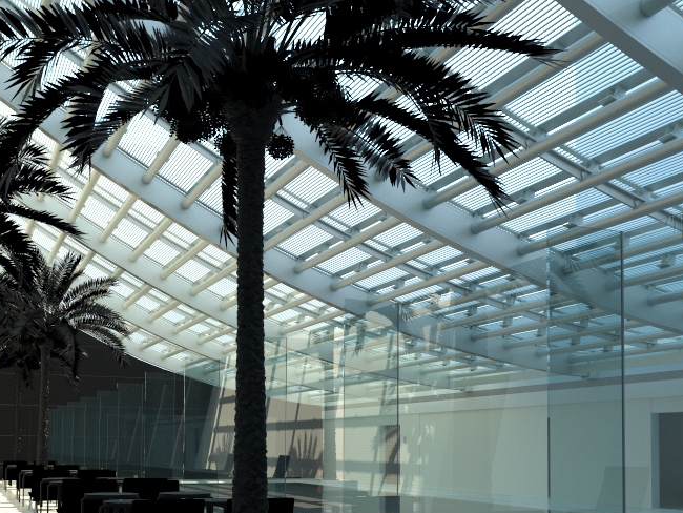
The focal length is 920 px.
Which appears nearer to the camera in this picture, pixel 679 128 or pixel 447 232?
pixel 679 128

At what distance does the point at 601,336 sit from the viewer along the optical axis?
5250 millimetres

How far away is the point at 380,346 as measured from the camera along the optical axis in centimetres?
784

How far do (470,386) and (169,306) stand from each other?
74.0 ft

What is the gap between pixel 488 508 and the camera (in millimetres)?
6364

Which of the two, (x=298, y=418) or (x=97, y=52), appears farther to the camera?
(x=97, y=52)

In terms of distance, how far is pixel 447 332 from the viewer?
7162mm

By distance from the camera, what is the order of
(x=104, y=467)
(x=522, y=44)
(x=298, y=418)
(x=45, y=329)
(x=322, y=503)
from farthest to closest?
(x=45, y=329), (x=104, y=467), (x=298, y=418), (x=322, y=503), (x=522, y=44)

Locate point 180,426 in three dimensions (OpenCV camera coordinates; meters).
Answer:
(-2.70, 2.82, 15.04)

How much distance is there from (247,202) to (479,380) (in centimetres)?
275

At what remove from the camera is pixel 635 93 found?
10.9m

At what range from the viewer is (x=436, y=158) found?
7.26m

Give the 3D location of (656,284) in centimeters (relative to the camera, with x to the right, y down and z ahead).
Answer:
(172, 16, 512)

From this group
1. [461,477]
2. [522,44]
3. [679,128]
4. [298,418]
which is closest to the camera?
[461,477]

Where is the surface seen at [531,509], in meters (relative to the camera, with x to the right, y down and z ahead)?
(1.25, 1.66, 5.90)

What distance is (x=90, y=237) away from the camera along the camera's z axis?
82.8 feet

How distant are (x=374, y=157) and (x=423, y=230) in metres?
5.38

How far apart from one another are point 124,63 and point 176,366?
31.2m

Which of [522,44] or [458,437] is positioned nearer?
[458,437]

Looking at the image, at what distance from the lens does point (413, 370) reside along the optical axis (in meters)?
7.61

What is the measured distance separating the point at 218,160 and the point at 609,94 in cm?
808

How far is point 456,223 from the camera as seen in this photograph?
51.1ft

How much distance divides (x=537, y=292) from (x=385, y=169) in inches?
177
